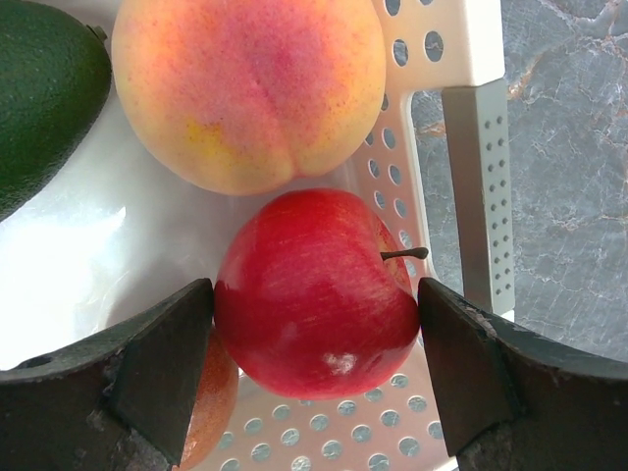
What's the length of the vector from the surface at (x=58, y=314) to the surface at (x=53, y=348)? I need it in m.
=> 0.017 metres
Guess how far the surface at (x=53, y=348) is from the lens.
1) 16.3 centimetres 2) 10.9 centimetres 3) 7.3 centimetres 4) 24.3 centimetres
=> 1) 16.3 centimetres
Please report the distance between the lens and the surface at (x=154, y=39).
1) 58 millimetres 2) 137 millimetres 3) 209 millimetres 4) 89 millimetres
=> 4) 89 millimetres
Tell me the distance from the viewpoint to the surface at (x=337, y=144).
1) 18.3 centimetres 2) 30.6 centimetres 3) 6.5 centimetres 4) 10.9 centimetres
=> 4) 10.9 centimetres
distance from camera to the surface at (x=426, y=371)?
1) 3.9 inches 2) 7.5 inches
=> 2) 7.5 inches
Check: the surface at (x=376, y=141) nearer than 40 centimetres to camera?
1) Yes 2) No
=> 1) Yes
